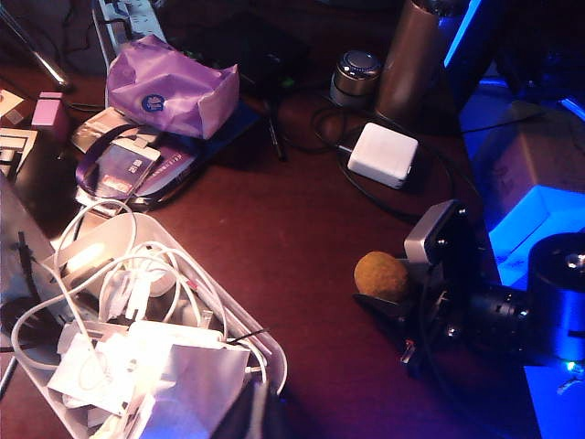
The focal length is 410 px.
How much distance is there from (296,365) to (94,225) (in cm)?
27.9

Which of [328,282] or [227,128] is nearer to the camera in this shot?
[328,282]

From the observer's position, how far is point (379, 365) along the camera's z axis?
0.435 m

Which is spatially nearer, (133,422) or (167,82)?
(133,422)

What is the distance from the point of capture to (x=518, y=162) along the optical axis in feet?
2.008

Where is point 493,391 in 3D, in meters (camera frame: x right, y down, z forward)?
(0.201, 0.179, 0.436)

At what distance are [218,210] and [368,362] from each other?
0.249m

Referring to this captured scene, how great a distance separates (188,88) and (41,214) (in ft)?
0.718

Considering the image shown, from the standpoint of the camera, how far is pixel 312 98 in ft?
2.127

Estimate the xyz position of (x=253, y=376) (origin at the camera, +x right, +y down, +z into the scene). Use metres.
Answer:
(-0.040, 0.135, 0.361)

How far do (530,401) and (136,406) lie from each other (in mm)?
388

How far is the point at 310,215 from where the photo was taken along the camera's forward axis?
527 millimetres

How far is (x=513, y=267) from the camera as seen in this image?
72.3 centimetres

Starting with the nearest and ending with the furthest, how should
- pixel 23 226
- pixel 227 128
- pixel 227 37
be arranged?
pixel 23 226, pixel 227 128, pixel 227 37

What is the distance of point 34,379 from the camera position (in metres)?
0.306

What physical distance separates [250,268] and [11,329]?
22.9 centimetres

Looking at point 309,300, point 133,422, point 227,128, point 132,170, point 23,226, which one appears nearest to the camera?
point 133,422

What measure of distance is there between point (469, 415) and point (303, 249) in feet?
0.804

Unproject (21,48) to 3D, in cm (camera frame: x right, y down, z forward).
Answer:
(-41.8, -25.9, 62.2)

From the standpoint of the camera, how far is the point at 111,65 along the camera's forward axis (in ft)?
1.661

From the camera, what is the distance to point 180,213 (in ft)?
1.656

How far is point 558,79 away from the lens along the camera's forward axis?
1.599 m

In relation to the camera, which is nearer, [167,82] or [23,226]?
[23,226]
